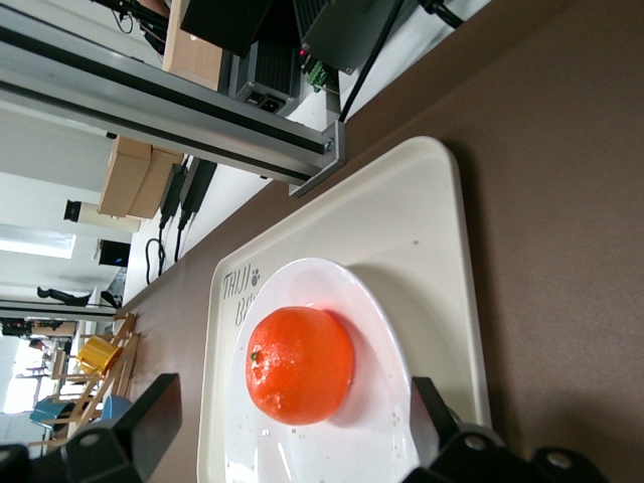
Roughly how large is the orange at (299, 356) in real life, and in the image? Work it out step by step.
Real size ≈ 6.8 cm
Endpoints: (299, 307), (299, 424)
Apparent size = 424 - 307 = 117 px
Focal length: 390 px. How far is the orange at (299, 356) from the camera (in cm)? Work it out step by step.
Depth = focal length · real size / apparent size = 390 · 6.8 / 117 = 22.7 cm
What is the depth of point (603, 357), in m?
0.15
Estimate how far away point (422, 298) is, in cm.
22.6
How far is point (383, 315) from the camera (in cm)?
20.8
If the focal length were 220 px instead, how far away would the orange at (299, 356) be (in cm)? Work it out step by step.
Depth = focal length · real size / apparent size = 220 · 6.8 / 117 = 12.8 cm
